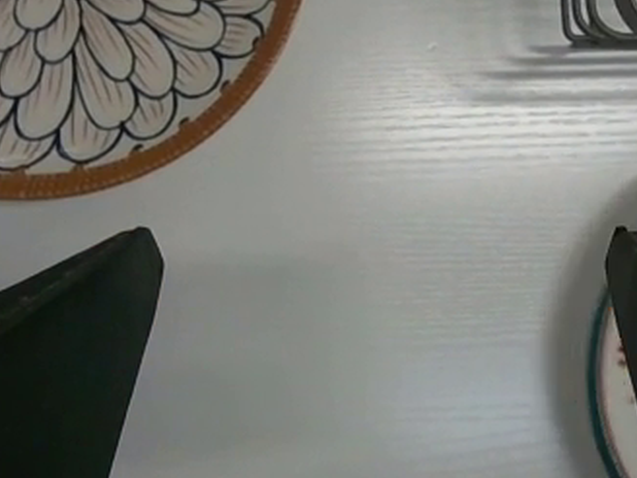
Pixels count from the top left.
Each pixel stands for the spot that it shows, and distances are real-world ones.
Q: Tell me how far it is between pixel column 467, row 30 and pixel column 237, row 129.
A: approximately 111 millimetres
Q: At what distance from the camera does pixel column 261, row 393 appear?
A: approximately 338 millimetres
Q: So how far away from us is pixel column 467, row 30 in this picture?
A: approximately 331 millimetres
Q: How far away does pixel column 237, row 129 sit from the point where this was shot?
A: approximately 327 millimetres
